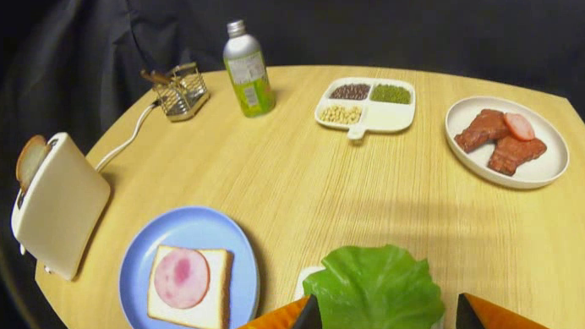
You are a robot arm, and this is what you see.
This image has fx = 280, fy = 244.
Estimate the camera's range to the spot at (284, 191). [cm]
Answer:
34.6cm
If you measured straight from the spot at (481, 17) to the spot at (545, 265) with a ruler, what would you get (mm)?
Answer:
502mm
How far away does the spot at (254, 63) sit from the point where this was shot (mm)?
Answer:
420mm
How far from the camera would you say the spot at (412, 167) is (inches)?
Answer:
12.9in
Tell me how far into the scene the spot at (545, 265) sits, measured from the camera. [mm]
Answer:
176mm
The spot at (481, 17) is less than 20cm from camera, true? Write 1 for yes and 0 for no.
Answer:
0
